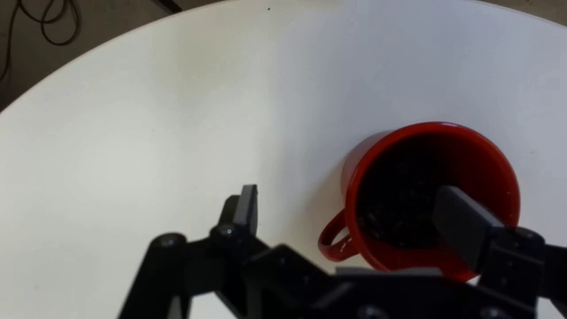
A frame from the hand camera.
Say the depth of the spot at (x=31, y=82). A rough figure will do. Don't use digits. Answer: one thousand one hundred fifty-one millimetres
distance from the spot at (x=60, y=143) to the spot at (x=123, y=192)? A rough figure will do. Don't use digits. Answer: sixty-eight millimetres
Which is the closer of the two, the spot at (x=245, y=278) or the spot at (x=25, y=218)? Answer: the spot at (x=245, y=278)
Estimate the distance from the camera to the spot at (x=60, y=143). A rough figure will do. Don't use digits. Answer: two hundred seventy-seven millimetres
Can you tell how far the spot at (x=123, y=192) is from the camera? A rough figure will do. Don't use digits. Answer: two hundred seventy-nine millimetres
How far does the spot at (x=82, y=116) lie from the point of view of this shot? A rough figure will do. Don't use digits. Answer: two hundred seventy-three millimetres
